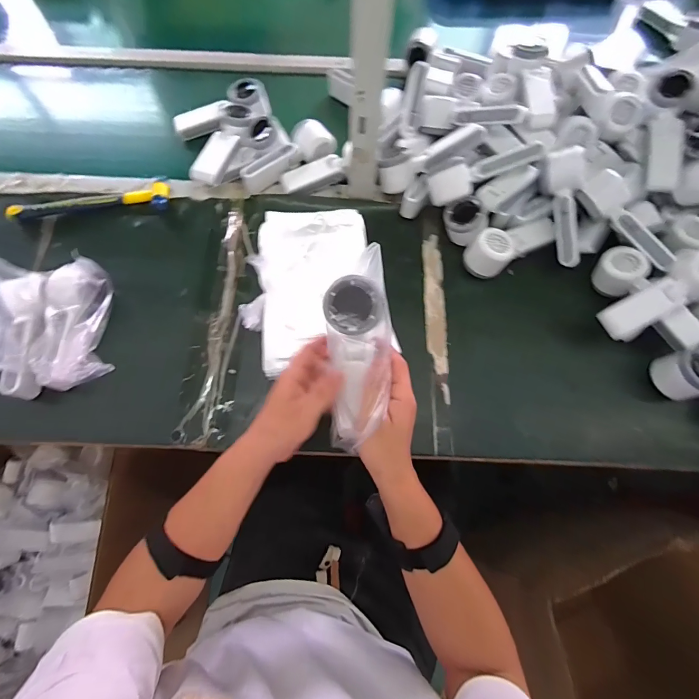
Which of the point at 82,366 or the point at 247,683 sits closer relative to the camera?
the point at 247,683

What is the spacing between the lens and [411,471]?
1.196ft

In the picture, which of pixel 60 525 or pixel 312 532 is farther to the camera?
pixel 60 525

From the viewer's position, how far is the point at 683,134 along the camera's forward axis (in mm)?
518

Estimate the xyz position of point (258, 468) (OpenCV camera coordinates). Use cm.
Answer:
(-9.3, 12.1, 37.4)

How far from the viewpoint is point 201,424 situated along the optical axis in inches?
19.09

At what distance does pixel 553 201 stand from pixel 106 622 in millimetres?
723

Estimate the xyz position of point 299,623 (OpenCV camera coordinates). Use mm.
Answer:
(-62, 342, 454)

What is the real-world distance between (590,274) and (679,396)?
206 millimetres

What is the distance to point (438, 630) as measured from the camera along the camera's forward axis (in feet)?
1.219

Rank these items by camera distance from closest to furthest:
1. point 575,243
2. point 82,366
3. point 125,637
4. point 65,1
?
point 125,637
point 82,366
point 575,243
point 65,1

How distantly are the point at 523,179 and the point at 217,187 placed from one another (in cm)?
49.4

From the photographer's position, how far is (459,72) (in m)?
0.671

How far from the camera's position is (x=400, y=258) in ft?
1.853

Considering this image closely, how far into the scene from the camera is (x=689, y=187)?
0.551 m

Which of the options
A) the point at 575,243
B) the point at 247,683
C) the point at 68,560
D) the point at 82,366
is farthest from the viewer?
the point at 68,560

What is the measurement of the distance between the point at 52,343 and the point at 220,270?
0.238m

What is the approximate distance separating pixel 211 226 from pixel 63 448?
0.546 m

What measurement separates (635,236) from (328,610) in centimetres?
67.8

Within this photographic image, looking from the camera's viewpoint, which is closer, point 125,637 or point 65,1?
point 125,637

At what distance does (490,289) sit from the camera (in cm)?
59.8

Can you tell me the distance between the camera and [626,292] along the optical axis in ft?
1.708

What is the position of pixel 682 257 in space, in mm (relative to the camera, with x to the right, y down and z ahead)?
(459, -127, 502)
